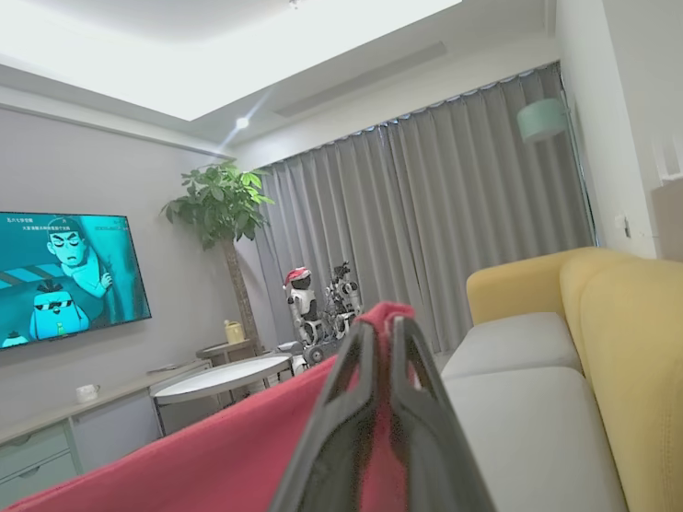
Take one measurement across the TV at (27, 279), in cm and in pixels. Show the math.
Physical span ≈ 72.5 cm
Edges: (13, 212), (40, 341)
Span in the image = √((40 − 13)² + (341 − 212)²) = 132 px
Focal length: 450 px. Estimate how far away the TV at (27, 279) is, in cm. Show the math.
Depth = focal length × physical span ÷ span in the image = 450 × 72.5 ÷ 132 = 247.2 cm
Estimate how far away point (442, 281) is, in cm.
400.2
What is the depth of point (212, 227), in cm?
371.8
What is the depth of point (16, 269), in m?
2.399
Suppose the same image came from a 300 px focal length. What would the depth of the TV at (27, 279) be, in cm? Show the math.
Depth = focal length × physical span ÷ span in the image = 300 × 72.5 ÷ 132 = 164.8 cm
